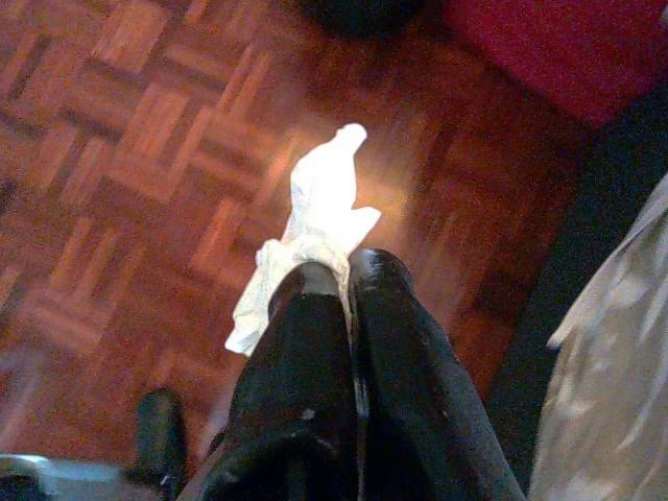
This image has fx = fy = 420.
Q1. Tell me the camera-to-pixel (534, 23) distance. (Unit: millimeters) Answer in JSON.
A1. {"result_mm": 525}

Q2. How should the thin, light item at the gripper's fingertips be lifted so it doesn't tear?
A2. Pinch it gently and lift slowly.

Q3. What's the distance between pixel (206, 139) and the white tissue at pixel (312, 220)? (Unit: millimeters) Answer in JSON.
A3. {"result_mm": 628}

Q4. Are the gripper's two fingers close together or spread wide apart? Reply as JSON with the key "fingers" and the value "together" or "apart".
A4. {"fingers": "together"}

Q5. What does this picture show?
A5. A black gripper reaches down to a crumpled white tissue on a reddish-brown parquet floor, with something red and some pale, shiny material off to the right.

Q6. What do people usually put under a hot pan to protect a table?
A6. A trivet or heatproof mat.

